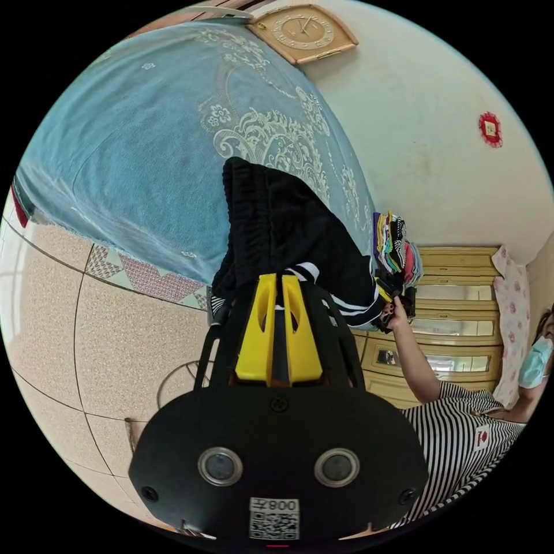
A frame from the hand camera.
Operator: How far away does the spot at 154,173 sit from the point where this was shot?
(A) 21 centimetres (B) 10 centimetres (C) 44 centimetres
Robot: (B) 10 centimetres
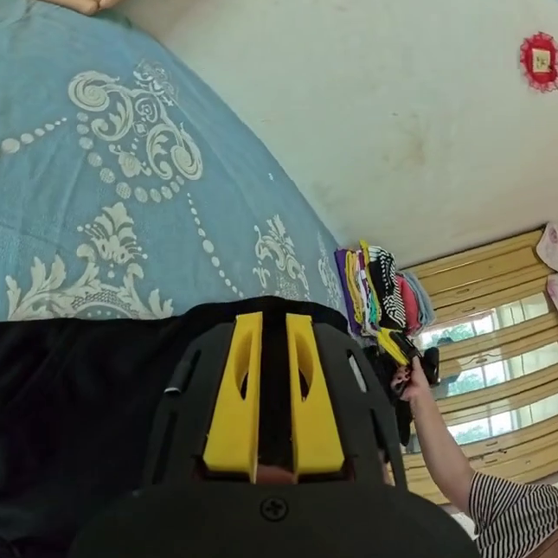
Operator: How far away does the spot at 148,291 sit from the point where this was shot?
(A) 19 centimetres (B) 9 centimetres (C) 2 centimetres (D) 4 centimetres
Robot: (A) 19 centimetres
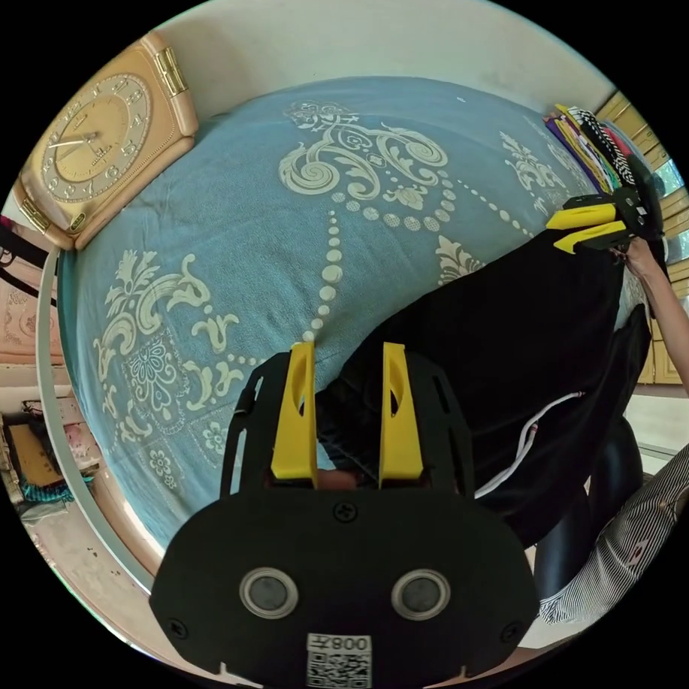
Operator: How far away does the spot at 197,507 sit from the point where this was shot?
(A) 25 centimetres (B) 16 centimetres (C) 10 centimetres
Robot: (B) 16 centimetres
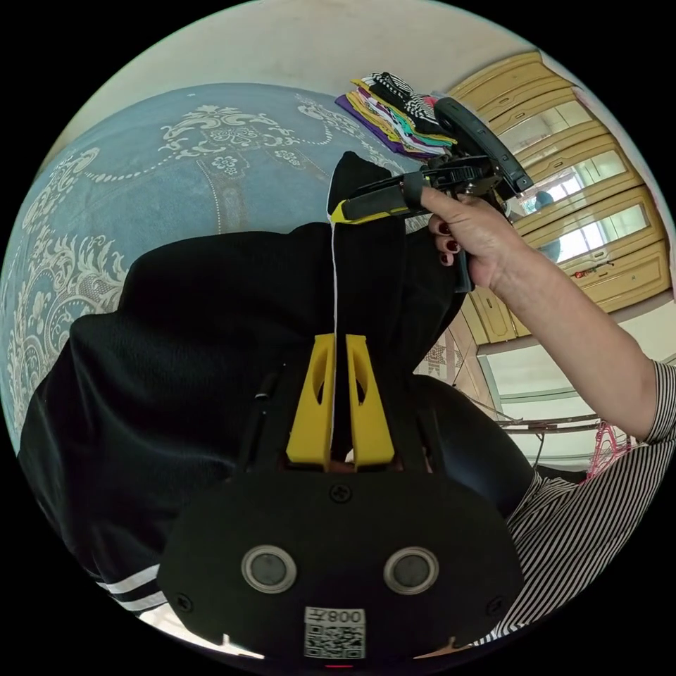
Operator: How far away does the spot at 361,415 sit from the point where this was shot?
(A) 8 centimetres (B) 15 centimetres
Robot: (A) 8 centimetres
